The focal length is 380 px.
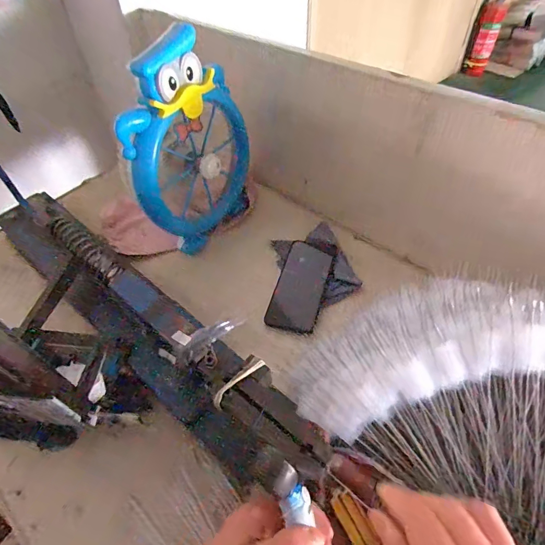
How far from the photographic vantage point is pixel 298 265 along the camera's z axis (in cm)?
61.4

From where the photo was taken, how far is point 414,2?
1.712 meters

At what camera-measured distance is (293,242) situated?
25.30 inches

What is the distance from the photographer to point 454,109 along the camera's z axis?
438mm

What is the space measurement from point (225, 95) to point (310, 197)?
219 millimetres

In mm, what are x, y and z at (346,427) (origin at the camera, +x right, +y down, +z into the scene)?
(77, 160, 390)

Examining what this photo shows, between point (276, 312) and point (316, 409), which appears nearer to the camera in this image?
point (316, 409)

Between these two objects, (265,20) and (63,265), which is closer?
(63,265)

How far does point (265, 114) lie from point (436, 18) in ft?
5.446

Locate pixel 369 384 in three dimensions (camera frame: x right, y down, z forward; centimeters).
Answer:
(9.5, 11.0, 37.1)

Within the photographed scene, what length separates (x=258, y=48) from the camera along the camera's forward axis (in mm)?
554

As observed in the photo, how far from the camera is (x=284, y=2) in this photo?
1.262m

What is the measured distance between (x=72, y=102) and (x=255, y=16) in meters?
0.614

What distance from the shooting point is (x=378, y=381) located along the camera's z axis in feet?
1.214

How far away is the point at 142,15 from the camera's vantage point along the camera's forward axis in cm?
70.3

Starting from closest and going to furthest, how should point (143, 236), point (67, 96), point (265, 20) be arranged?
point (143, 236), point (67, 96), point (265, 20)

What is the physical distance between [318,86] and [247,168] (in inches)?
7.52

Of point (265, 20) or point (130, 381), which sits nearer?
point (130, 381)

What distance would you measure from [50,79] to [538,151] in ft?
3.280

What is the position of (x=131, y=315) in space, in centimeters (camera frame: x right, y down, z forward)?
(-17.0, 5.1, 45.7)

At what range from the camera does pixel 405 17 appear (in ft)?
5.725

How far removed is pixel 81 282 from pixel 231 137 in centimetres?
33.5

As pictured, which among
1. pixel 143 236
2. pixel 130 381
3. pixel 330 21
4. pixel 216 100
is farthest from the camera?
pixel 330 21
